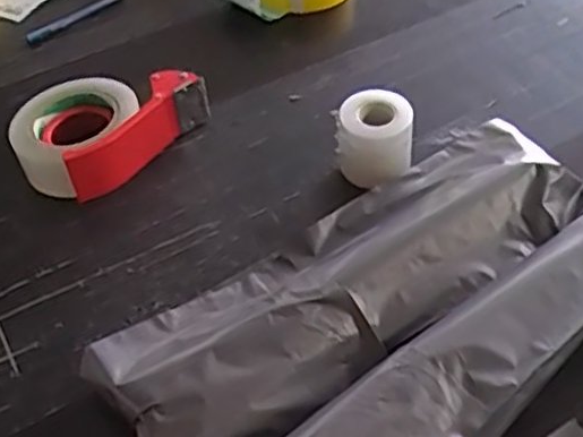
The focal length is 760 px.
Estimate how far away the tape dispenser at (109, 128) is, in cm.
73.0
